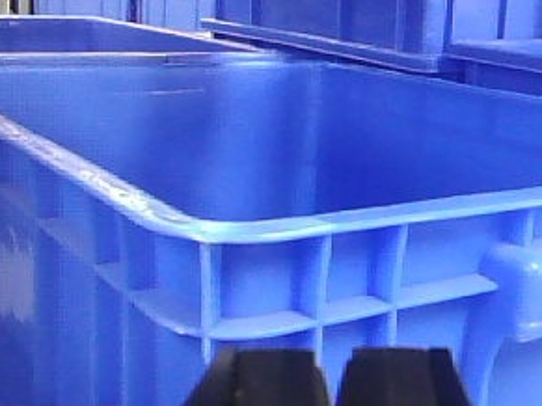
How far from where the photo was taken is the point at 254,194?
72.3cm

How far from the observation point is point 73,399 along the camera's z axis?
335 millimetres

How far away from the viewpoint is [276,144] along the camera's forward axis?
72.2 centimetres

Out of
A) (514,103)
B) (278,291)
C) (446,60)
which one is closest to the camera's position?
(278,291)

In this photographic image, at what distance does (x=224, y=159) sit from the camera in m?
0.700

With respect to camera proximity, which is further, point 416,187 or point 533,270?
point 416,187

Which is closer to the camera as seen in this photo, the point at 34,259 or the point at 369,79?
the point at 34,259

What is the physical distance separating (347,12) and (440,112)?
0.328 m

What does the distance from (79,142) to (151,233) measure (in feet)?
1.263

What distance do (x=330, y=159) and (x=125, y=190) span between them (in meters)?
0.456

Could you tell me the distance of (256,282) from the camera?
254mm

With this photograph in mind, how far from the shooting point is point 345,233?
10.47 inches

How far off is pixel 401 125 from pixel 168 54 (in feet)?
0.578

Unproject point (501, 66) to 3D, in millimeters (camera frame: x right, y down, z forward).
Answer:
(199, -118, 779)

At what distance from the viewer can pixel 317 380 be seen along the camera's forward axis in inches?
4.16

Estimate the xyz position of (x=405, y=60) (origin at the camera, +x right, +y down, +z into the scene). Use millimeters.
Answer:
(125, -133, 846)

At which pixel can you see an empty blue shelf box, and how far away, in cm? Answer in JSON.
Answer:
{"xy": [358, 142], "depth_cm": 69.2}

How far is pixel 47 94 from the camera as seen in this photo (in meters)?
0.617
